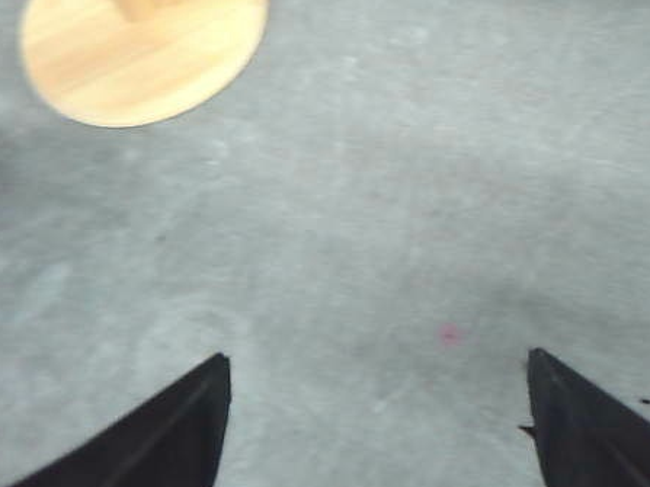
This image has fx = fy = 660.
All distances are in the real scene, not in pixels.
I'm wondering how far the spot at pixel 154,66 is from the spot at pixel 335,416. 22 centimeters
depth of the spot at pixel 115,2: 38 centimeters
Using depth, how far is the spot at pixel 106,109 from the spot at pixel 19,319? 12 centimeters
